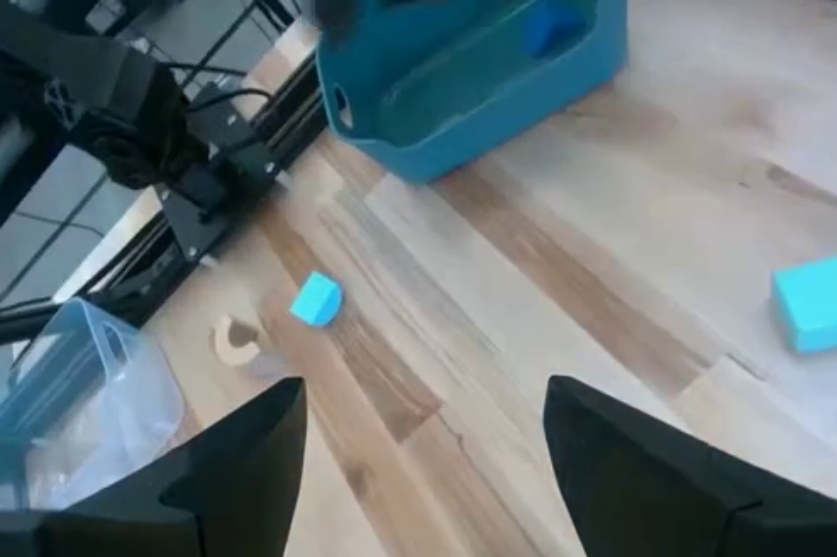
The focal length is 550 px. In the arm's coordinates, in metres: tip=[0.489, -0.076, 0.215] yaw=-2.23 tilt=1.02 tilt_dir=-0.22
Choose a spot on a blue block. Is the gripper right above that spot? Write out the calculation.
Blue block: pixel (831, 314)
Where the gripper would land: (652, 536)
Gap right in the picture ≈ 0.095 m
Gap up in the picture ≈ 0.076 m
Picture right, in the arm's axes = (cos(yaw), sin(yaw)) = (cos(-2.23), sin(-2.23)) = (-0.612, -0.790)
Picture up, in the arm's axes = (-sin(yaw), cos(yaw)) = (0.790, -0.612)
Move = gap right × picture right + gap up × picture up = 0.095 × (-0.612, -0.790) + 0.076 × (0.790, -0.612) = (0.002, -0.122) m
Goal = tip + move = (0.489, -0.076) + (0.002, -0.122) = (0.491, -0.198) m
Distance to move = √(0.002² + (-0.122)²) = 0.122 m
Lined up (within 0.02 m)? 0.122 ≥ 0.02, so no
